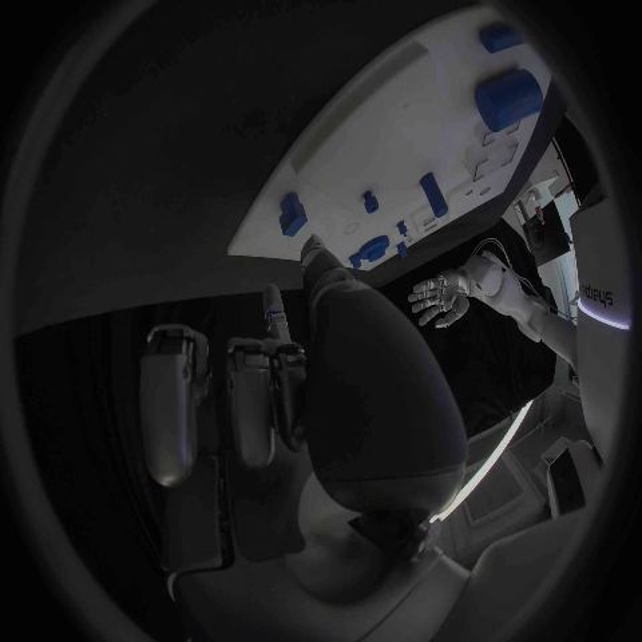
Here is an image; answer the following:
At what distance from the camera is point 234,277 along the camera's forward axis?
25.4 cm

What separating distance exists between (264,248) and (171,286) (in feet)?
0.448

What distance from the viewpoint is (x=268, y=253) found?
0.219 meters

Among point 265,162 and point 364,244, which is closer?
point 265,162

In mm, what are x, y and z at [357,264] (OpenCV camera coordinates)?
(79, -85, 328)

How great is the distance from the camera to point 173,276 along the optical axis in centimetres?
17.9

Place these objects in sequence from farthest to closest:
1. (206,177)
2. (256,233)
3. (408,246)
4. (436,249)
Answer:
(436,249)
(408,246)
(256,233)
(206,177)

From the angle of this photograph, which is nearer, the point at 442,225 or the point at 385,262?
the point at 442,225

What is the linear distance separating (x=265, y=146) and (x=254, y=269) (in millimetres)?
170

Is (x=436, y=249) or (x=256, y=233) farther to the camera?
(x=436, y=249)

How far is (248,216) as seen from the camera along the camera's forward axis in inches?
5.90

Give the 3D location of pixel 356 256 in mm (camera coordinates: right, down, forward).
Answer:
(75, -96, 321)

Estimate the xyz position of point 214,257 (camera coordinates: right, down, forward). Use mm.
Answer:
(-120, -60, 190)

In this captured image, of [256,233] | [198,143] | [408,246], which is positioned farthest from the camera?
[408,246]

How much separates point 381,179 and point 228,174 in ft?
0.429

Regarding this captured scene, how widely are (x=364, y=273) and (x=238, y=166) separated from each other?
0.447m

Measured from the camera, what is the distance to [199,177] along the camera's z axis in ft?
0.325

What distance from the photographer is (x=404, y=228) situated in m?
0.258

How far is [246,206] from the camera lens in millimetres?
145

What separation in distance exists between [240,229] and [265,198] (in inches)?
1.66

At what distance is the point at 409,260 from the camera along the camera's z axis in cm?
55.4

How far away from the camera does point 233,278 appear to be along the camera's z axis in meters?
0.255
